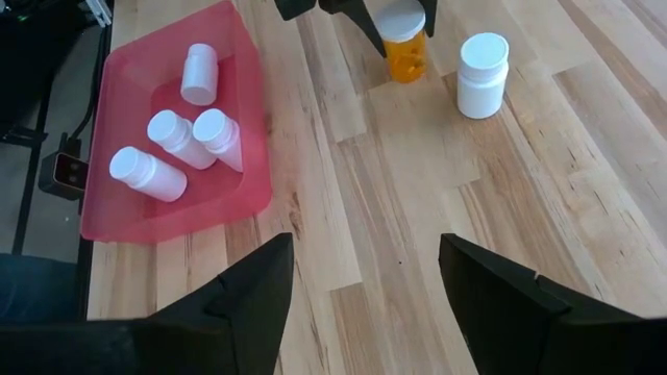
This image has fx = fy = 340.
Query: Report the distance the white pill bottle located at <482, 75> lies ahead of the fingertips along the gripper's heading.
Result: It's 18.4 cm.
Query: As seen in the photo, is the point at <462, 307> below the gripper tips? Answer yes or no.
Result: Yes.
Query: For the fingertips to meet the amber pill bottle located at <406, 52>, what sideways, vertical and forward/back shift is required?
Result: About 5.1 cm to the right, 6.3 cm up and 24.1 cm forward.
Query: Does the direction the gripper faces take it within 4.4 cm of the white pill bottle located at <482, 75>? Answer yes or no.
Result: No
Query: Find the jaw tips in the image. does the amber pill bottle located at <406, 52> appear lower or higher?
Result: In the image, the amber pill bottle located at <406, 52> appears higher than the jaw tips.
